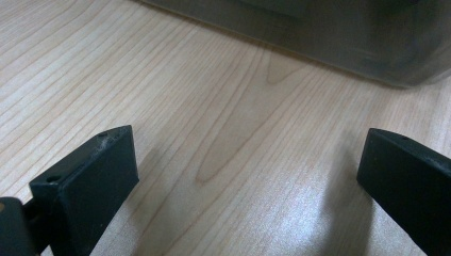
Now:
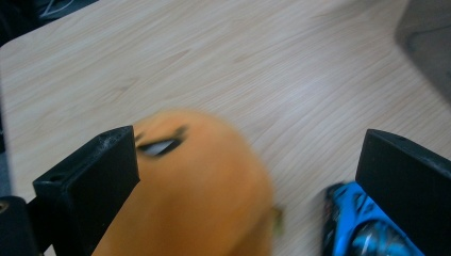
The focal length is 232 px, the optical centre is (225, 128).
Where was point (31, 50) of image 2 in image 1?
out of view
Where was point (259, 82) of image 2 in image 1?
out of view
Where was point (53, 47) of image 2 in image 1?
out of view
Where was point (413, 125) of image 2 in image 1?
[84, 135]
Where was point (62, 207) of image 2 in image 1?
on the gripper
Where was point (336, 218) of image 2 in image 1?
out of view
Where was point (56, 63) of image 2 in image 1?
out of view
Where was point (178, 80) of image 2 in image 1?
out of view
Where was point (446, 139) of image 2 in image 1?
[138, 147]
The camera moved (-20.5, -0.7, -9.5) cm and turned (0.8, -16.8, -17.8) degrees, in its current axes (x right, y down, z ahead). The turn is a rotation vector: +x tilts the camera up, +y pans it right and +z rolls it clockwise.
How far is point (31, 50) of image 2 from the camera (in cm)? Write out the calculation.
In image 1: out of view, so can't triangulate
Depth ≈ 34.0 cm
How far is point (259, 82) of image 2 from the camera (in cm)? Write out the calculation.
In image 1: out of view, so can't triangulate
Depth ≈ 25.8 cm
